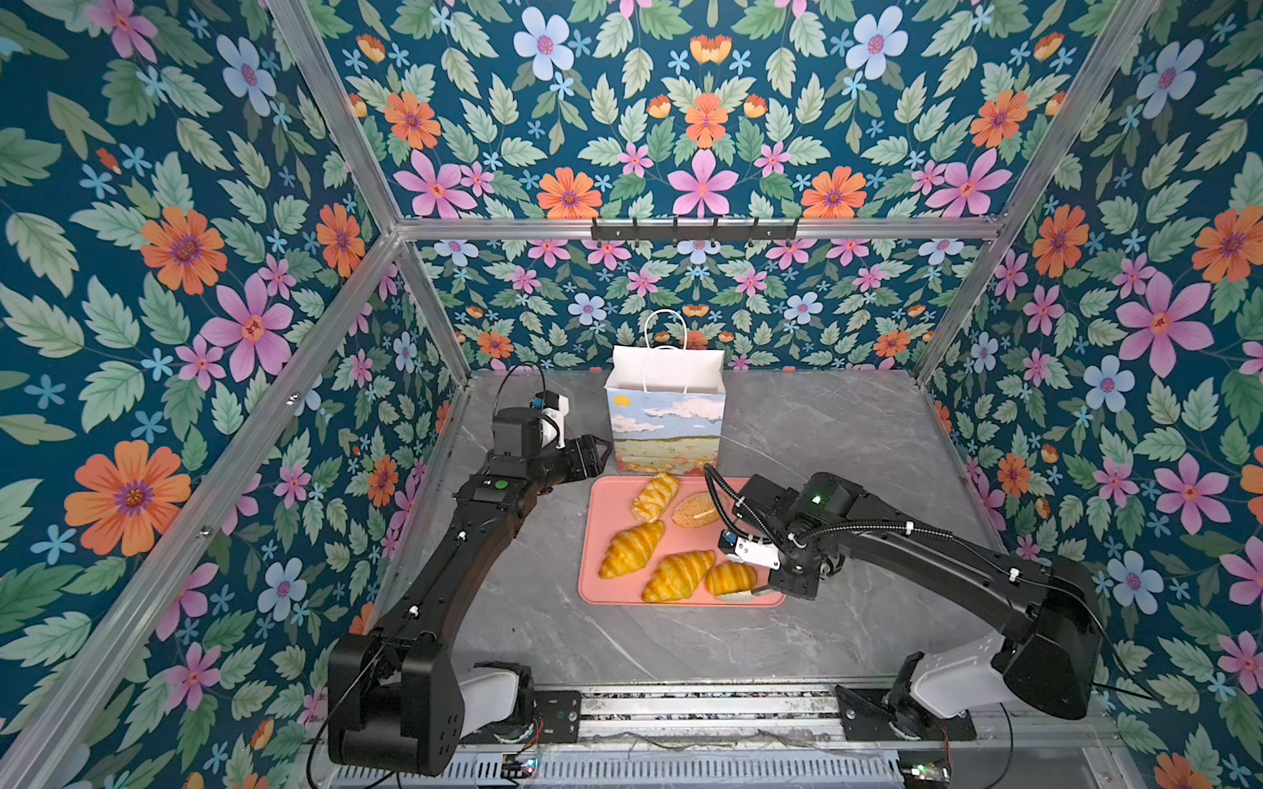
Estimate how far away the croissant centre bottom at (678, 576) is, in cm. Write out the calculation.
Endpoints: (675, 552), (681, 600)
Physical size ≈ 8.3 cm
Apparent size = √((681 - 675)² + (600 - 552)²) = 48 px
Focal length ≈ 480 px
Distance = focal length × physical size / apparent size = 480 × 8.3 / 48 = 83.0 cm
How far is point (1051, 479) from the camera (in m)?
0.873
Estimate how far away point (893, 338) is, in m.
1.185
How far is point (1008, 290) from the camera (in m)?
0.967
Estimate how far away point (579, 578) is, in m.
0.892
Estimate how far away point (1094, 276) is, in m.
0.766
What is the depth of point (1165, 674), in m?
0.670
